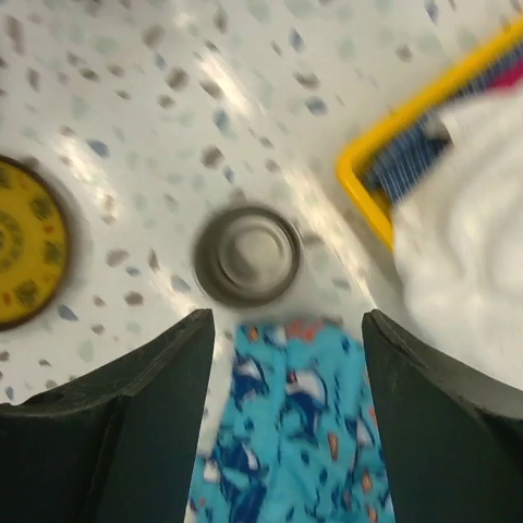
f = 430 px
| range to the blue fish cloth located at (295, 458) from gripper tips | 24.3 cm. |
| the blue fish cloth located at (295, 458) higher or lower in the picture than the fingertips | Lower. |
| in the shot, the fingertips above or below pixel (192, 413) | Above. |
